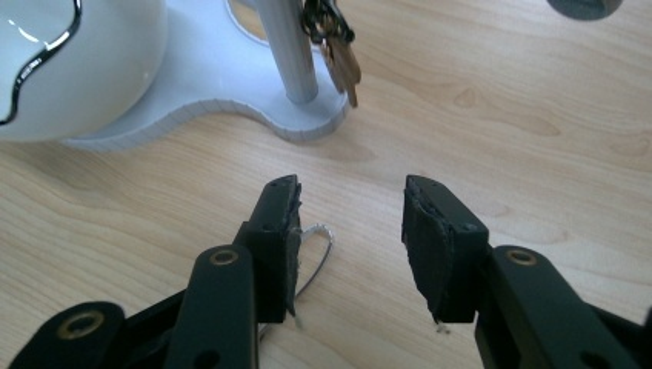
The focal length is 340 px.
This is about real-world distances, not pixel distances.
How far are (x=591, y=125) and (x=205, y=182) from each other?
0.24m

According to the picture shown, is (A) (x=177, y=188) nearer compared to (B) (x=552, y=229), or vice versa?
(B) (x=552, y=229)

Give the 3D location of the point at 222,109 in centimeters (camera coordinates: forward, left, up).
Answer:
(21.7, 6.7, 4.8)

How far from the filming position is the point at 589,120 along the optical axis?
0.656ft

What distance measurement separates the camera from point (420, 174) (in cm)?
20.1

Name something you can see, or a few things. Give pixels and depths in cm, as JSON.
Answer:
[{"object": "post", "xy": [292, 54], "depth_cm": 16.0}]

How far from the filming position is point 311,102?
202 millimetres

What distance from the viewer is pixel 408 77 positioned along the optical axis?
216 millimetres

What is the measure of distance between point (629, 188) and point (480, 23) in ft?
0.44

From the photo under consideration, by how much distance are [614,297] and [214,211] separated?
0.747ft

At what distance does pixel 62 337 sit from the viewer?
0.05 meters

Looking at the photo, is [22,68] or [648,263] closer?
[22,68]

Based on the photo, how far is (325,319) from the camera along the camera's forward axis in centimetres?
18.5

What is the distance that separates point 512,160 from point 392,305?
111 millimetres

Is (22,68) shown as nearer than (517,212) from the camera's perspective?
Yes

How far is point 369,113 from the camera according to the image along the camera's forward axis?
212 millimetres

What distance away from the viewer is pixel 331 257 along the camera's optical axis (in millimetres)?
193

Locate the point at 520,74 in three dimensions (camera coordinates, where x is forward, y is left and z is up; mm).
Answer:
(210, -124, 69)
